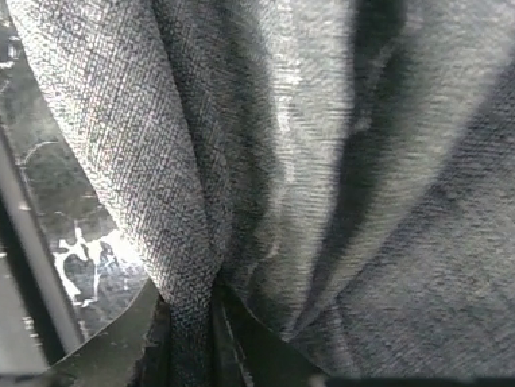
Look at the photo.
Operator: How far is the cloth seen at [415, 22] from the end of the gripper fingers, in millimeters? No need to be exact. Digits only.
Robot: 92
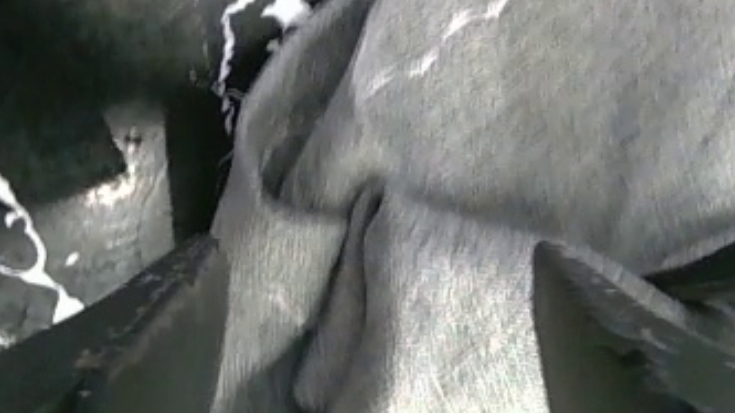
Operator: How far is the cloth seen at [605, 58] from the end of the gripper fingers, in millimeters? No need to be exact. Digits only.
Robot: 105
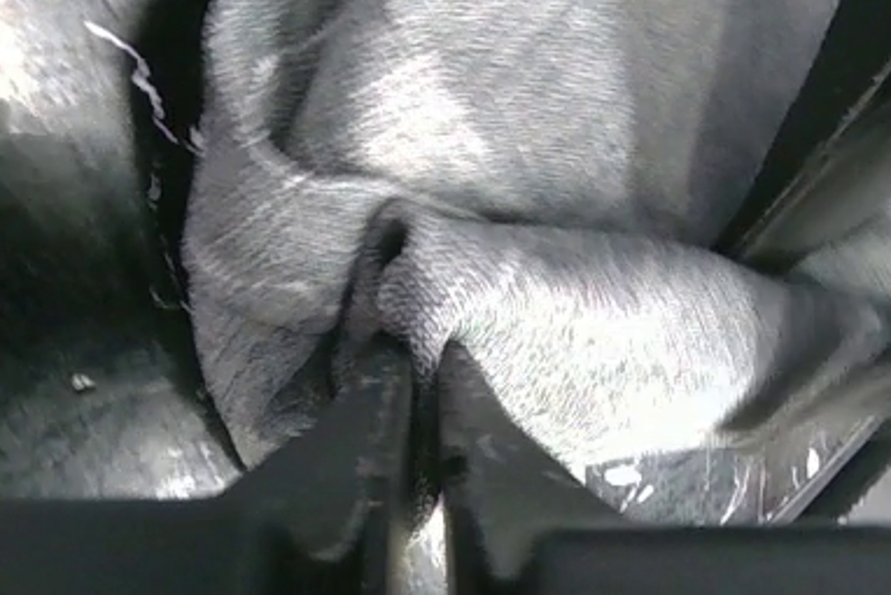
Operator: How far is the cloth seen at [518, 24] from the end of the gripper fingers, in millimeters? No need to be exact. Digits only.
Robot: 62
